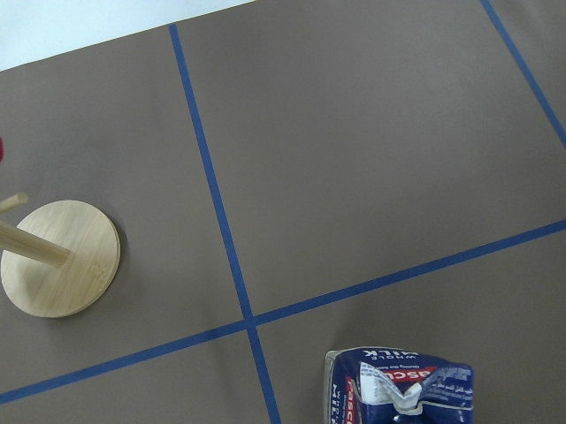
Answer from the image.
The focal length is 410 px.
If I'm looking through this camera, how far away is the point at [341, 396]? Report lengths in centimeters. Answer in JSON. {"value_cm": 27.8}
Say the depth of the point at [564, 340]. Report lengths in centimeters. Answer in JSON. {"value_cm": 40.6}
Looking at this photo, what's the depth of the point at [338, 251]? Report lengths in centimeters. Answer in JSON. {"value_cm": 44.4}
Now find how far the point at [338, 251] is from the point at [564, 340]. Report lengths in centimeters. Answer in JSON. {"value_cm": 23.9}
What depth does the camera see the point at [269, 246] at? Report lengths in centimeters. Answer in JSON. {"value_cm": 44.8}
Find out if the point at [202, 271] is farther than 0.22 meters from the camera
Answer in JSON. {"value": true}
